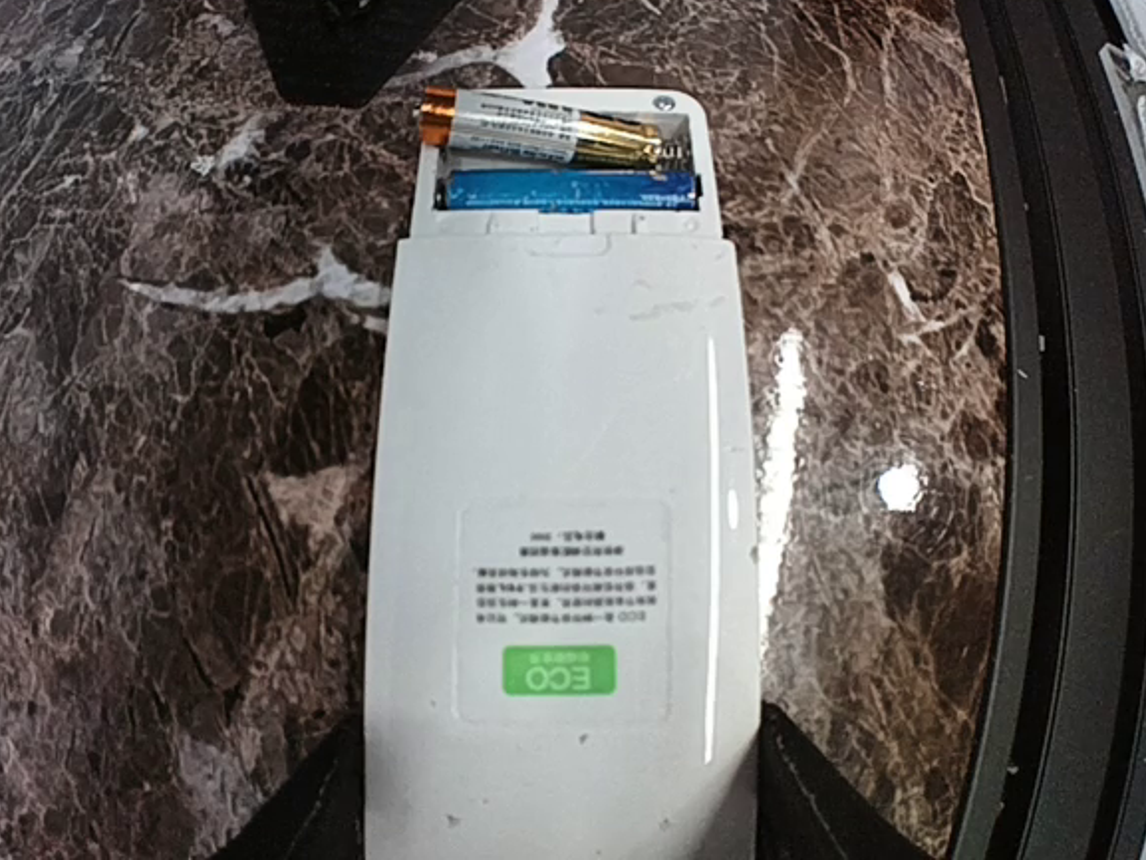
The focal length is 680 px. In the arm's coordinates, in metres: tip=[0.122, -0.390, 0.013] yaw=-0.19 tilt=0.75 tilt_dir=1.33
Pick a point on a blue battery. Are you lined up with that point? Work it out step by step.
Blue battery: at (565, 193)
Going straight down, the gripper lands at: (561, 746)
Gap right in the image: about 0.001 m
Gap up in the image: about 0.088 m
Image right, in the arm's axes = (cos(yaw), sin(yaw)) = (cos(-0.19), sin(-0.19)) = (0.982, -0.189)
Image up, in the arm's axes = (-sin(yaw), cos(yaw)) = (0.189, 0.982)
Move = gap right * image right + gap up * image up = 0.001 * (0.982, -0.189) + 0.088 * (0.189, 0.982) = (0.018, 0.086) m
New position = tip + move = (0.122, -0.390) + (0.018, 0.086) = (0.140, -0.304) m
Length of the move = sqrt(0.018^2 + 0.086^2) = 0.088 m
Lined up (within 0.02 m)? 0.088 >= 0.02, so no
